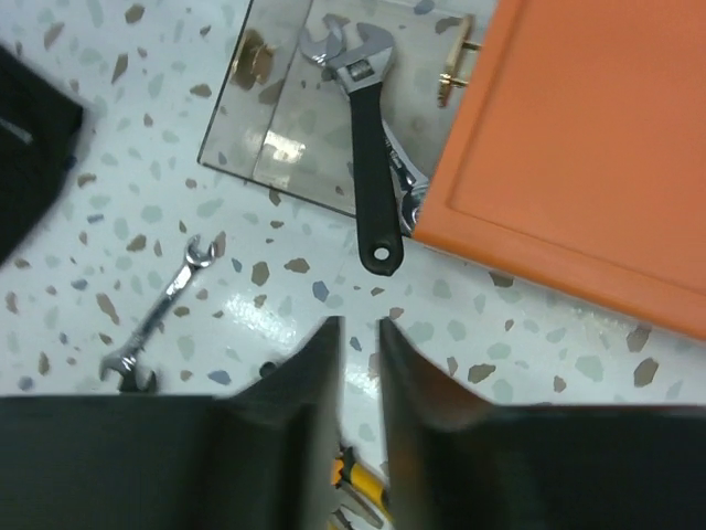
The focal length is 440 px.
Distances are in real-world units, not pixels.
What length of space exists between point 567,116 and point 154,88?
1.069 feet

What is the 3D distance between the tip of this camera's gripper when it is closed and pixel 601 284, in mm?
87

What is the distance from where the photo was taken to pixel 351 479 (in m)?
0.306

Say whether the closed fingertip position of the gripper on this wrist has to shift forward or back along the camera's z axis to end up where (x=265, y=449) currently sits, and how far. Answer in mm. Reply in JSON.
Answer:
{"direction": "back", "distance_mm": 104}

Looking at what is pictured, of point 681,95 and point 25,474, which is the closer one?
point 25,474

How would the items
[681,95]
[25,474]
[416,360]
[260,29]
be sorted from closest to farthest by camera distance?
[25,474], [416,360], [681,95], [260,29]

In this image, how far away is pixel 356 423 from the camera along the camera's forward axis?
0.321m

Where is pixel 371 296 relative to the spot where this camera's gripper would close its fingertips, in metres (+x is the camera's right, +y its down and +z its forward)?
(0.008, 0.000, 0.169)

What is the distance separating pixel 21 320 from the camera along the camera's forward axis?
378mm

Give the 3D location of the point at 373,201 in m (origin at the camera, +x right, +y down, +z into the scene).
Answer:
(0.007, -0.040, 0.246)

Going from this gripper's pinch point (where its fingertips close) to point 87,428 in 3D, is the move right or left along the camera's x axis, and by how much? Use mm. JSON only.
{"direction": "left", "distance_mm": 19}

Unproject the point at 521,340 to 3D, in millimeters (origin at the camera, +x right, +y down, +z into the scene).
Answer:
(110, 47, 298)

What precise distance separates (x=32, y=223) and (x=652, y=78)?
1.428ft

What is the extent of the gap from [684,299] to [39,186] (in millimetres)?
447

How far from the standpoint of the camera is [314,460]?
63 millimetres

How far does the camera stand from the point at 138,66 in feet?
1.158

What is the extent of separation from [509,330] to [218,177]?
0.808 ft

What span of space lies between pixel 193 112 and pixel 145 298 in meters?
0.156

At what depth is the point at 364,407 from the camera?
0.320 m

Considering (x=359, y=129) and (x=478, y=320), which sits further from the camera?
(x=478, y=320)

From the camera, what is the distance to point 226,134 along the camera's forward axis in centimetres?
33.9

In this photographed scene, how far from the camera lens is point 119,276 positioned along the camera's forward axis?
358 millimetres

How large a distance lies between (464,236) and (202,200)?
0.250m

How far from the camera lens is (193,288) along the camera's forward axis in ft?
1.133

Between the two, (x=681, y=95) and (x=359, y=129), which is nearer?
(x=681, y=95)

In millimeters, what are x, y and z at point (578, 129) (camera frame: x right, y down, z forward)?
(77, -50, 153)

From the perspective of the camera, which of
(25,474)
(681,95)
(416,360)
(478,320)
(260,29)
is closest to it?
(25,474)
